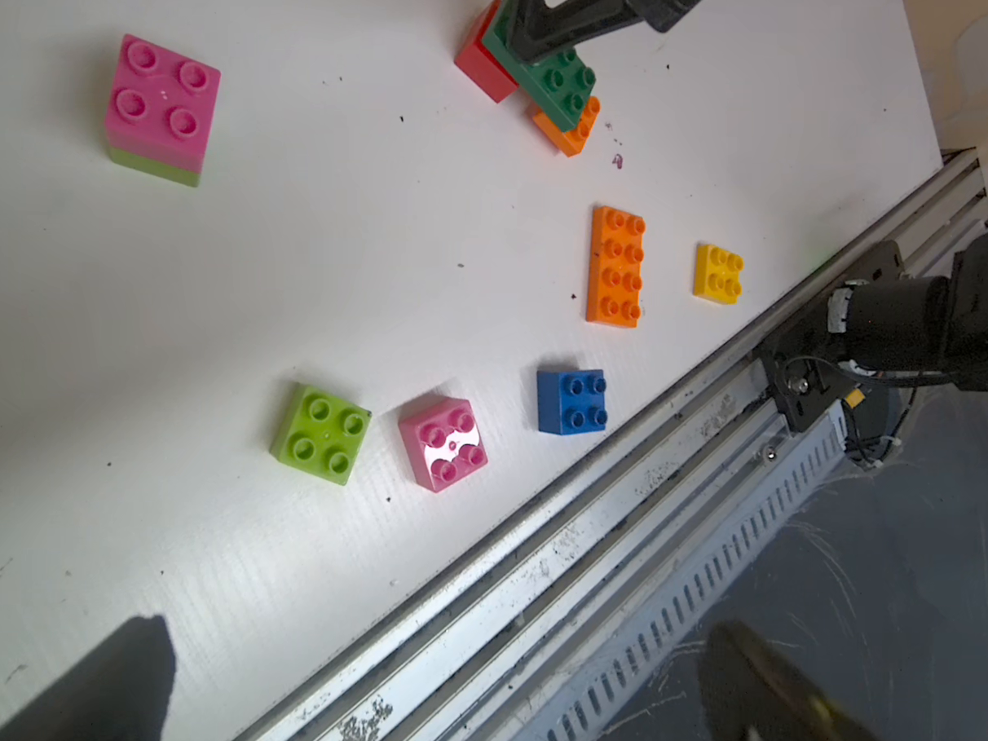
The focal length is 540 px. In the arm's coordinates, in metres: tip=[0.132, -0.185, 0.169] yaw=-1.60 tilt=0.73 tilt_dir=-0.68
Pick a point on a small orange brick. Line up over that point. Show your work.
Small orange brick: pixel (615, 228)
Where the gripper would land: (258, 494)
Error right in the image ~ 0.192 m
Error up in the image ~ 0.128 m
Image right, in the arm's axes = (cos(yaw), sin(yaw)) = (cos(-1.60), sin(-1.60)) = (-0.029, -1.000)
Image up, in the arm's axes = (-sin(yaw), cos(yaw)) = (1.000, -0.029)
Move = error right * image right + error up * image up = 0.192 * (-0.029, -1.000) + 0.128 * (1.000, -0.029) = (0.122, -0.196) m
Goal = tip + move = (0.132, -0.185) + (0.122, -0.196) = (0.254, -0.381) m
Distance to move = sqrt(0.122**2 + (-0.196)**2) = 0.231 m
Lined up before moving (within 0.02 m)? 0.231 >= 0.02, so no
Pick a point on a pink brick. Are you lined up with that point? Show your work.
Pink brick: pixel (164, 86)
Where the gripper would land: (258, 494)
Error right in the image ~ -0.043 m
Error up in the image ~ 0.140 m
Image right, in the arm's axes = (cos(yaw), sin(yaw)) = (cos(-1.60), sin(-1.60)) = (-0.029, -1.000)
Image up, in the arm's axes = (-sin(yaw), cos(yaw)) = (1.000, -0.029)
Move = error right * image right + error up * image up = -0.043 * (-0.029, -1.000) + 0.140 * (1.000, -0.029) = (0.141, 0.039) m
Goal = tip + move = (0.132, -0.185) + (0.141, 0.039) = (0.273, -0.146) m
Distance to move = sqrt(0.141**2 + 0.039**2) = 0.146 m
Lined up (within 0.02 m)? 0.146 >= 0.02, so no
